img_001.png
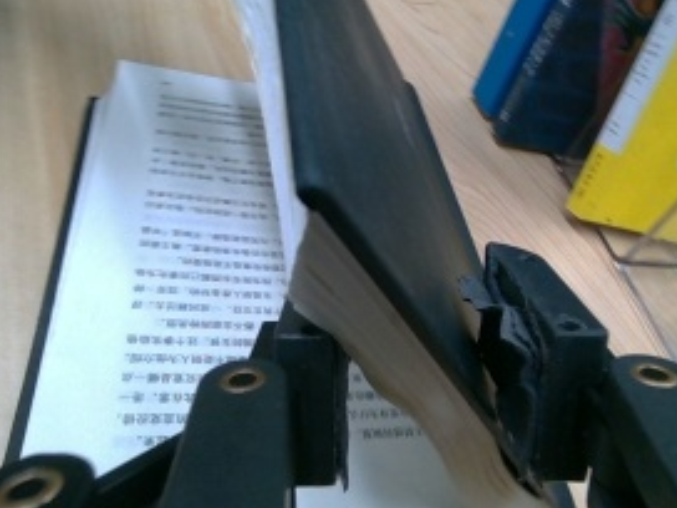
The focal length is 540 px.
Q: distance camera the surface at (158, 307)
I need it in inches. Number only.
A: 7.8
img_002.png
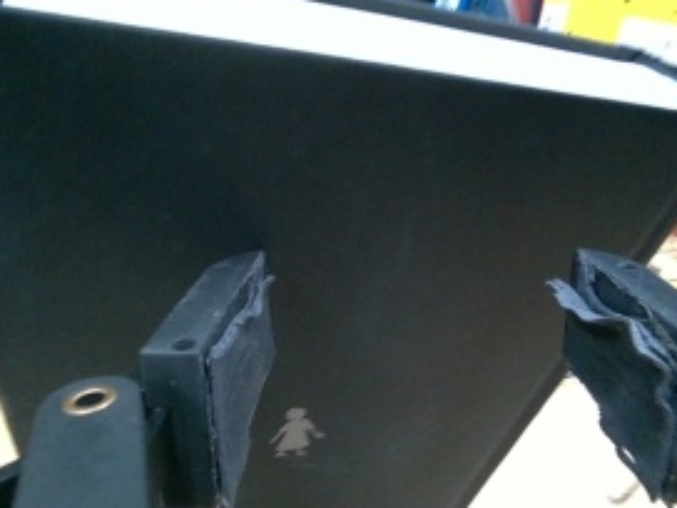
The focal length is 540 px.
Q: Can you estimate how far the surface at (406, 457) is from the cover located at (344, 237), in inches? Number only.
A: 3.3
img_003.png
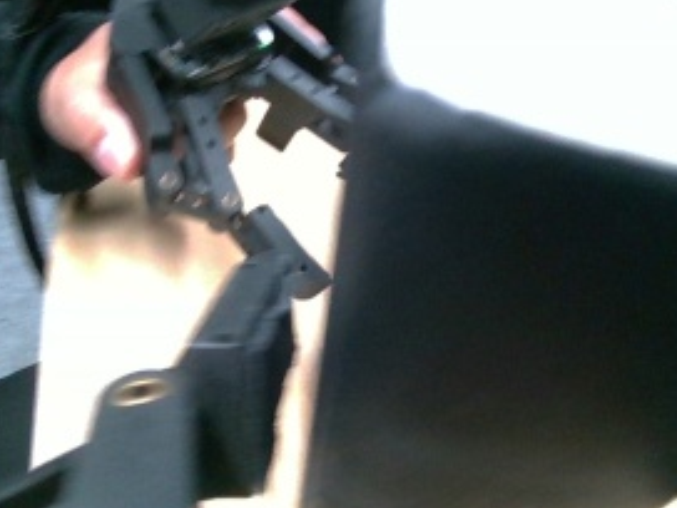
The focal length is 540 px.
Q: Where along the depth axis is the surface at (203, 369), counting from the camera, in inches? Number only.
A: 2.9
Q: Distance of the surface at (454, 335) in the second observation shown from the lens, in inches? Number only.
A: 5.2
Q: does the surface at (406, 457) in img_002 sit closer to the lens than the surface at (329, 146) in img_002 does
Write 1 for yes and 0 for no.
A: 0
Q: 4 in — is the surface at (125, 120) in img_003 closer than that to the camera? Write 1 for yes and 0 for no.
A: 0
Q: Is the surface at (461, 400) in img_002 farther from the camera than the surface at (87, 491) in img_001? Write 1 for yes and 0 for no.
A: 1
